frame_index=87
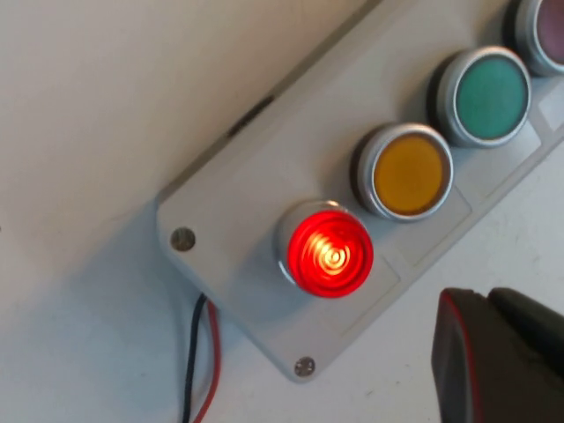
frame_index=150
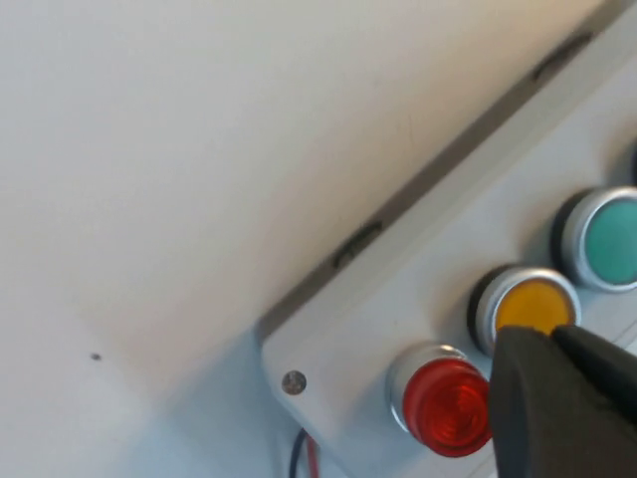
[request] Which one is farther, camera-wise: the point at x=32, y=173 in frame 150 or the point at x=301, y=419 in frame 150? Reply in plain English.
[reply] I think the point at x=32, y=173 in frame 150.
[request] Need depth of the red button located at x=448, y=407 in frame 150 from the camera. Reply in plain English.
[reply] The red button located at x=448, y=407 in frame 150 sits about 165 millimeters away.
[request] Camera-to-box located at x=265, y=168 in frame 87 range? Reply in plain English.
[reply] That's 153 millimeters.
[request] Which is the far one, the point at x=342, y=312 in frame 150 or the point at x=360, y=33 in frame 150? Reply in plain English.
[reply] The point at x=360, y=33 in frame 150 is the more distant one.
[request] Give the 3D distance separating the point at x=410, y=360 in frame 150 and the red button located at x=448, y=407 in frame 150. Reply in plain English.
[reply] The distance is about 17 millimeters.
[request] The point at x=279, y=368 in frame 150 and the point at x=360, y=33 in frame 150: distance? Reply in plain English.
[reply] Just about 136 millimeters.
